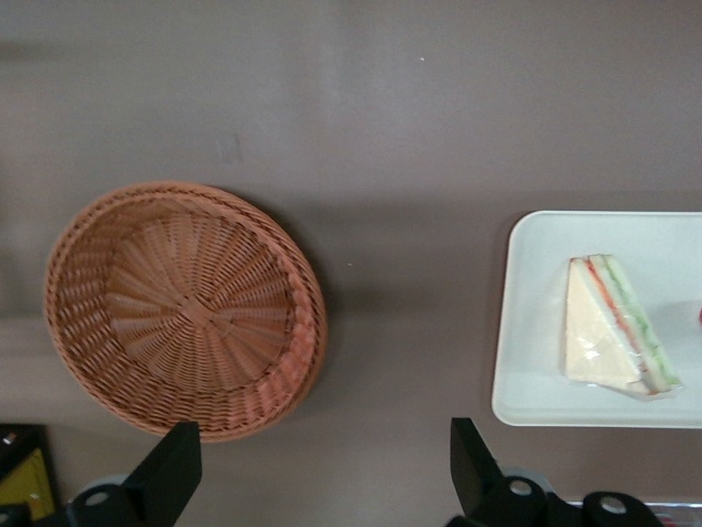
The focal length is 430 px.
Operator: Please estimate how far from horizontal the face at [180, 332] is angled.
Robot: 4°
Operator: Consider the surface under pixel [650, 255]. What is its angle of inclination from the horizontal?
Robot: 1°
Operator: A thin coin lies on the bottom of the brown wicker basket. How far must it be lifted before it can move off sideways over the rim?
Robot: 5.1 cm
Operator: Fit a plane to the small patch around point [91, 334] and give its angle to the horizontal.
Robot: 57°
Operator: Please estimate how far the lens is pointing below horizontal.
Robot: 74°
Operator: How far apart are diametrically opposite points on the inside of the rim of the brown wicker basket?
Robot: 26.7 cm
